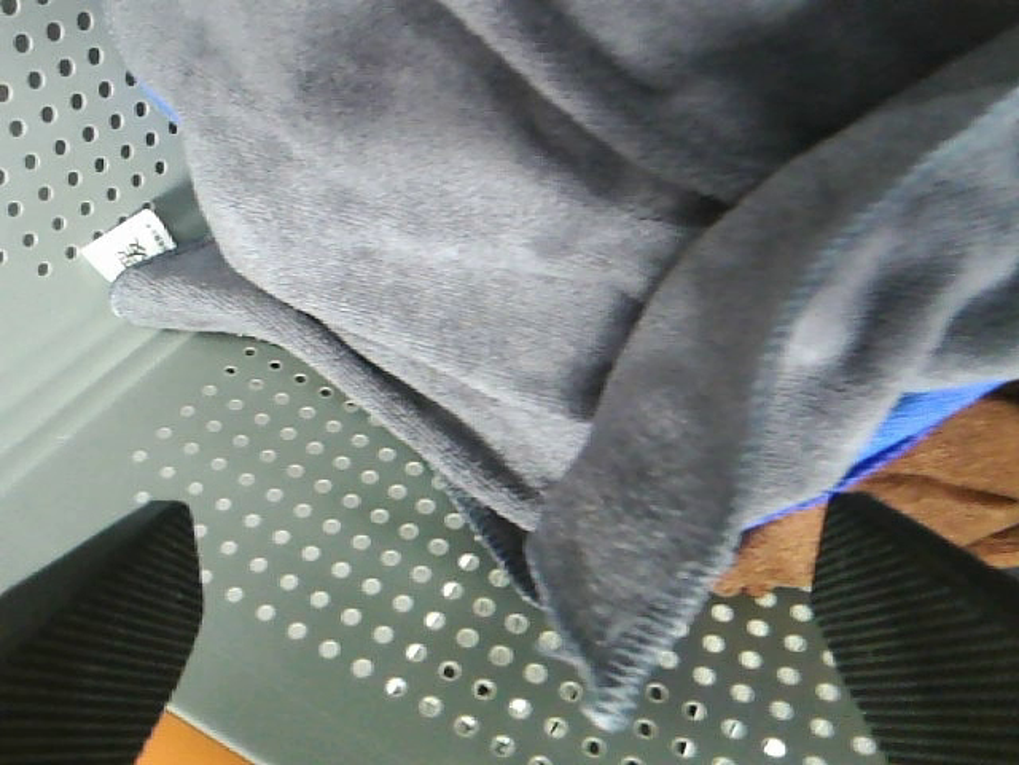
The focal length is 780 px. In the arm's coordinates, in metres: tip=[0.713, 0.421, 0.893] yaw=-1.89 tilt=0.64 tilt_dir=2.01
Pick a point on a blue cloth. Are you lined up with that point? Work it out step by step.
Blue cloth: at (917, 413)
Going straight down, the gripper lands at: (632, 346)
Error right in the picture ≈ 0.056 m
Error up in the picture ≈ -0.023 m
Picture right, in the arm's axes = (cos(yaw), sin(yaw)) = (cos(-1.89), sin(-1.89)) = (-0.314, -0.949)
Picture up, in the arm's axes = (-sin(yaw), cos(yaw)) = (0.949, -0.314)
Move = error right * picture right + error up * picture up = 0.056 * (-0.314, -0.949) + (-0.023) * (0.949, -0.314) = (-0.039, -0.046) m
Target = tip + move = (0.713, 0.421) + (-0.039, -0.046) = (0.674, 0.375) m
Distance to move = sqrt((-0.039)^2 + (-0.046)^2) = 0.060 m
Lined up (within 0.02 m)? 0.060 >= 0.02, so no
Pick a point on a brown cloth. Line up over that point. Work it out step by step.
Brown cloth: at (952, 482)
Going straight down, the gripper lands at: (632, 346)
Error right in the picture ≈ 0.072 m
Error up in the picture ≈ -0.047 m
Picture right, in the arm's axes = (cos(yaw), sin(yaw)) = (cos(-1.89), sin(-1.89)) = (-0.314, -0.949)
Picture up, in the arm's axes = (-sin(yaw), cos(yaw)) = (0.949, -0.314)
Move = error right * picture right + error up * picture up = 0.072 * (-0.314, -0.949) + (-0.047) * (0.949, -0.314) = (-0.067, -0.054) m
Target = tip + move = (0.713, 0.421) + (-0.067, -0.054) = (0.646, 0.367) m
Distance to move = sqrt((-0.067)^2 + (-0.054)^2) = 0.086 m
Lined up before the move (within 0.02 m)? 0.086 >= 0.02, so no
